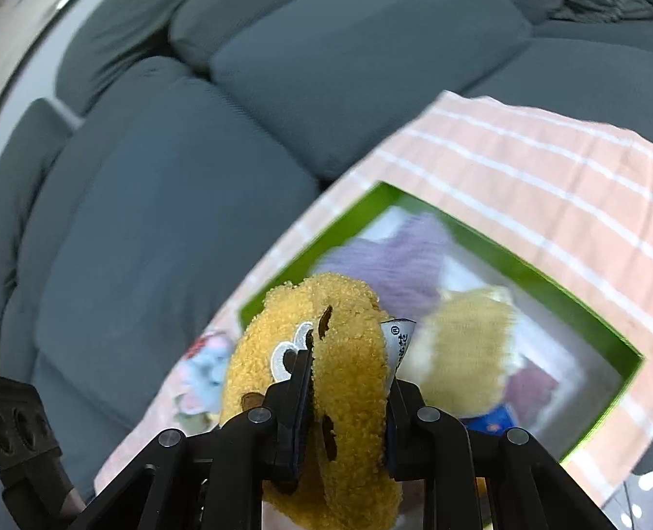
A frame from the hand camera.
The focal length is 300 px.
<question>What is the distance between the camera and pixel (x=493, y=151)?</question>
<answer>It's 282 mm away.</answer>
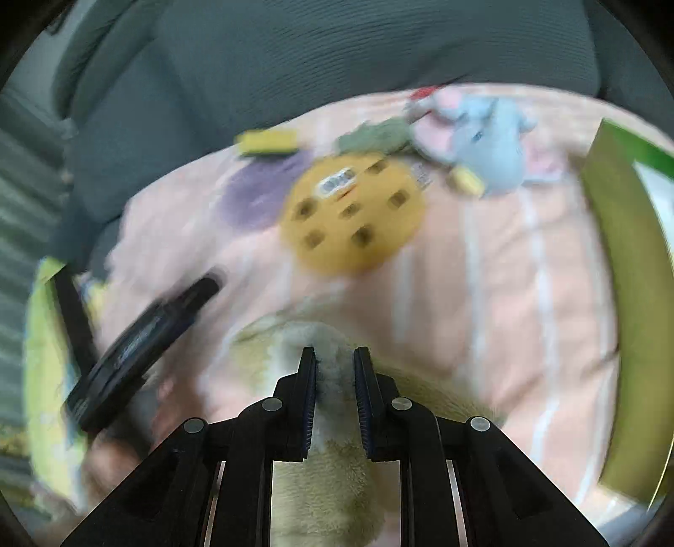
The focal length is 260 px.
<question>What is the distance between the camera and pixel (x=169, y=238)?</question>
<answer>It's 358 mm away.</answer>
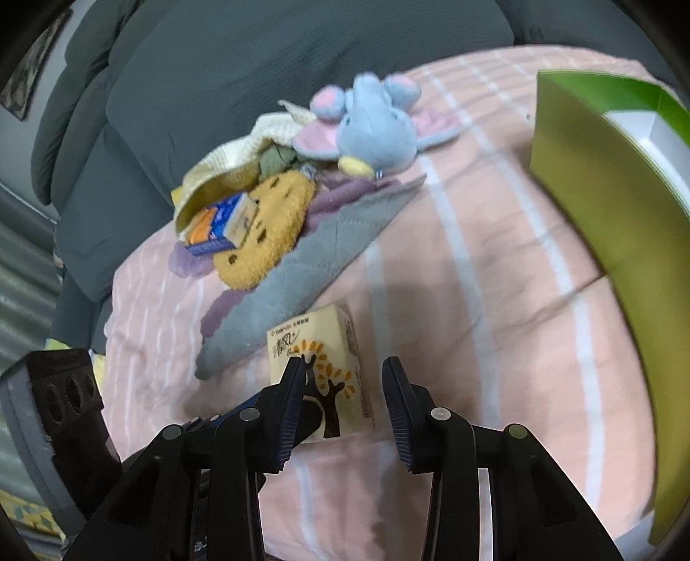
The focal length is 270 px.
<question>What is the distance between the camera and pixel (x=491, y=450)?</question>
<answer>It's 63 mm away.</answer>
